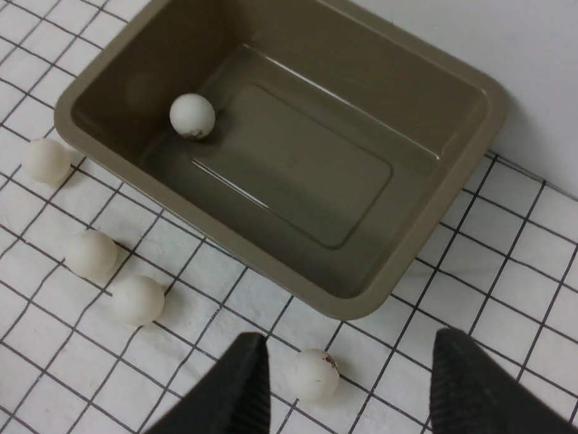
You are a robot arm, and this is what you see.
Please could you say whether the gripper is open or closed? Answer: Open
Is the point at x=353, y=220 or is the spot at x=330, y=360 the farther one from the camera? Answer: The point at x=353, y=220.
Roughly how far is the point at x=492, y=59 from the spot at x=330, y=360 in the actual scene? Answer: Around 0.263 m.
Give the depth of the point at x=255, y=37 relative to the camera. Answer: Around 0.573 m.
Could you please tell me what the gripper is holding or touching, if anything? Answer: Nothing
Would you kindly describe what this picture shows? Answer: A camera looks down past two dark gripper fingers at a brownish rectangular bin and several pale, round objects on a white surface with a dark grid pattern.
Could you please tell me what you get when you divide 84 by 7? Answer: Dividing 84 by 7 gives 12.
